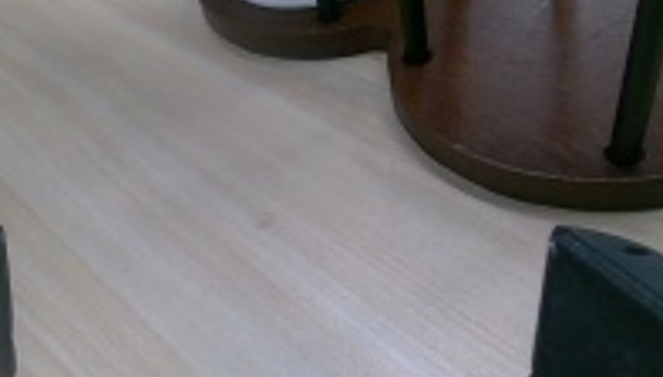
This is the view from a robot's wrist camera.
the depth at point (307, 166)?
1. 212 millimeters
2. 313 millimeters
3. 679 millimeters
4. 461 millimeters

1.

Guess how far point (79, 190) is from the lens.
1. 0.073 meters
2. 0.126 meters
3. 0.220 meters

3.

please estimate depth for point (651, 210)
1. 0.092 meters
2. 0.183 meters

2.

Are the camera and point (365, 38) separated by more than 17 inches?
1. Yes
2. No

2.

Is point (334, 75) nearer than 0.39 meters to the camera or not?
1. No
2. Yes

2.

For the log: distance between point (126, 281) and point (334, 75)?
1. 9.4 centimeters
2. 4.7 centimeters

1.

